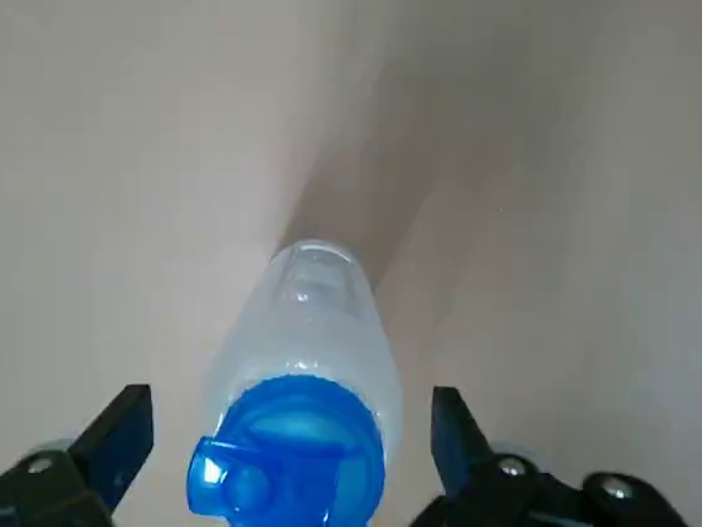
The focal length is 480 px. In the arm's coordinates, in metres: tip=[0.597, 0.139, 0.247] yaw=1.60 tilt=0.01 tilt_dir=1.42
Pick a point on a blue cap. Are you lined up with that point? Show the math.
Blue cap: at (295, 453)
Going straight down, the gripper lands at: (297, 375)
Offset right in the image ≈ -0.001 m
Offset up in the image ≈ -0.020 m
Image right, in the arm's axes = (cos(yaw), sin(yaw)) = (cos(1.60), sin(1.60)) = (-0.029, 1.000)
Image up, in the arm's axes = (-sin(yaw), cos(yaw)) = (-1.000, -0.029)
Move = offset right * image right + offset up * image up = -0.001 * (-0.029, 1.000) + (-0.020) * (-1.000, -0.029) = (0.020, 0.000) m
Goal = tip + move = (0.597, 0.139) + (0.020, 0.000) = (0.617, 0.139) m
Distance to move = sqrt(0.020^2 + 0.000^2) = 0.02000 m
Lined up (within 0.02 m)? 0.02000 >= 0.02, so no
